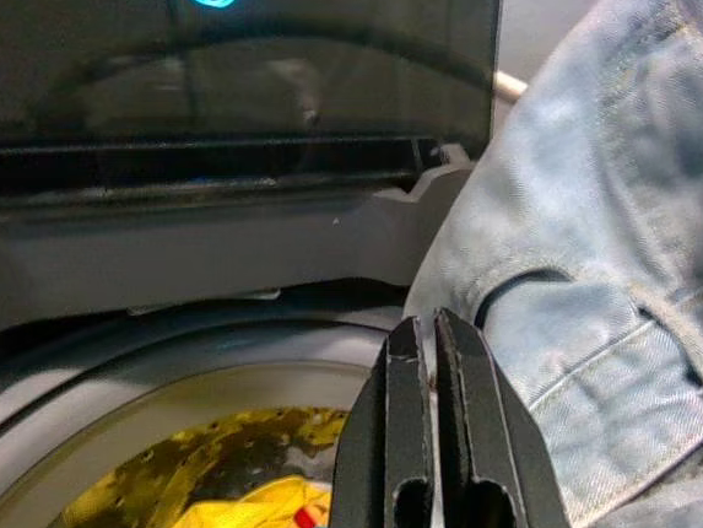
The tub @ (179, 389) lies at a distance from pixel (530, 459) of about 13 inches.
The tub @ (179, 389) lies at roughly 14 inches from the camera.
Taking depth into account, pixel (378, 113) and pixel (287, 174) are 3 inches apart.
